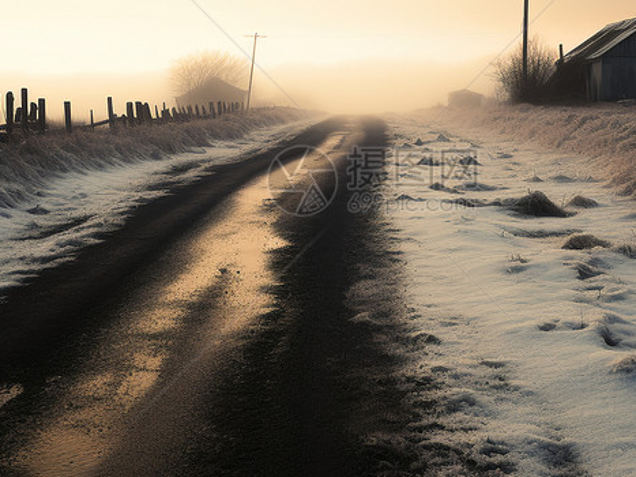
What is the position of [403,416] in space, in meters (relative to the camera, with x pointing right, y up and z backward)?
(0.57, -1.14, -4.26)

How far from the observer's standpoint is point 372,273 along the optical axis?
25.4 ft

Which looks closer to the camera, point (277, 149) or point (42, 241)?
point (42, 241)

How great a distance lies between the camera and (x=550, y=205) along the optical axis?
11022mm

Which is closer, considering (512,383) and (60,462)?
(60,462)

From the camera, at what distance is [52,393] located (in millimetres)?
4860

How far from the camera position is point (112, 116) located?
25651mm

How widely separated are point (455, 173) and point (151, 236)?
29.4 ft

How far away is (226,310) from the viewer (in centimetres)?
660

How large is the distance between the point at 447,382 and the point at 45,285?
4935mm

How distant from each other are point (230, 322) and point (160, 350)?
2.76 ft

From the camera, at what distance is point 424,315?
245 inches

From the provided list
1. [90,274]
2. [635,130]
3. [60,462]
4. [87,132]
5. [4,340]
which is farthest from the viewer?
[87,132]

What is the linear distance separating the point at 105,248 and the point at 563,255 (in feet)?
20.4

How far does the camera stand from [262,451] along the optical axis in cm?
393

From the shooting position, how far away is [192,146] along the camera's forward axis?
86.8 feet

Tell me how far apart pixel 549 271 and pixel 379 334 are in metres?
2.80

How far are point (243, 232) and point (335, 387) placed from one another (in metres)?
5.81

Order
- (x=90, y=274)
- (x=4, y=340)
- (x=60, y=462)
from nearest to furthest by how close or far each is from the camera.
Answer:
1. (x=60, y=462)
2. (x=4, y=340)
3. (x=90, y=274)

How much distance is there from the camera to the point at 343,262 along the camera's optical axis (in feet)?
27.2

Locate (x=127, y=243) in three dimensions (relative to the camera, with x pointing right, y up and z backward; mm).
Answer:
(-2728, -46, -9627)

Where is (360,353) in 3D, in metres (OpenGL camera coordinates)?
(0.36, -0.93, -5.35)

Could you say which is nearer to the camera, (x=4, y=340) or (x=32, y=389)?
(x=32, y=389)
